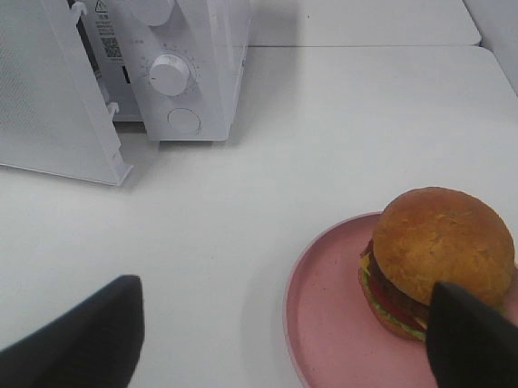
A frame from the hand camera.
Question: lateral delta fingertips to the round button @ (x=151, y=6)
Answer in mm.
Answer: 117 mm left

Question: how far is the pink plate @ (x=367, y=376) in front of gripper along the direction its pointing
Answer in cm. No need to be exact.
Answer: 16 cm

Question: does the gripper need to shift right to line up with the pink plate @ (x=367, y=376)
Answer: yes

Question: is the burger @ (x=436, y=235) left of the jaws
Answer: no

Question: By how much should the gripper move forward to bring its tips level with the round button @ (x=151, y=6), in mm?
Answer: 332 mm

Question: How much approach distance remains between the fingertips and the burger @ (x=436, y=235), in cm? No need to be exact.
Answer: 17 cm

